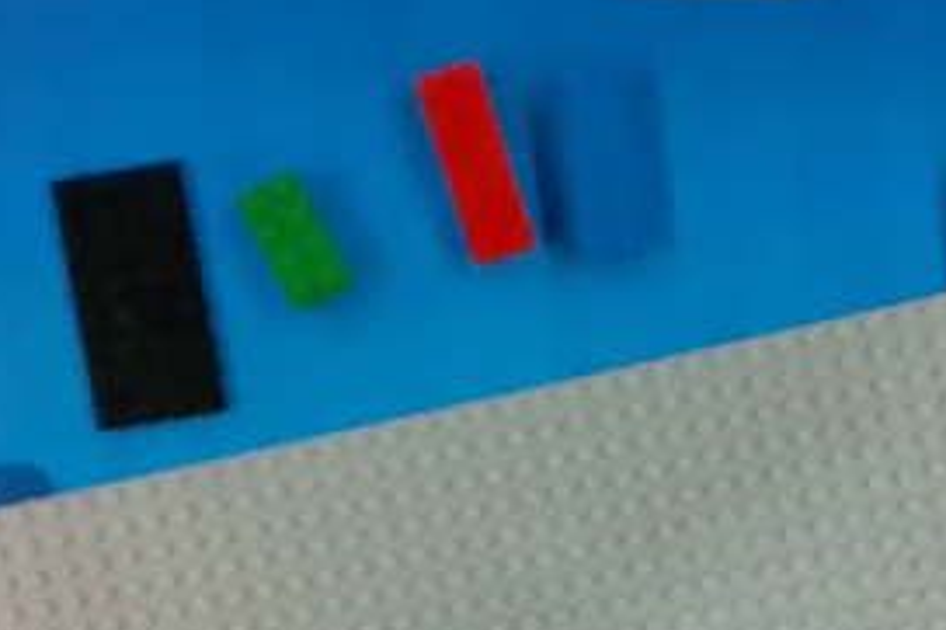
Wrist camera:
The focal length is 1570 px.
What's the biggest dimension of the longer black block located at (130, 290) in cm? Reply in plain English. My estimate is 6.4 cm.
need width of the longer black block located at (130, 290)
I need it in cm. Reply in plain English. My estimate is 3.4 cm.
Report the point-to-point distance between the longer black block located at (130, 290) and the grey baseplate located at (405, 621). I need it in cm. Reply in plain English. They're about 11.0 cm apart.
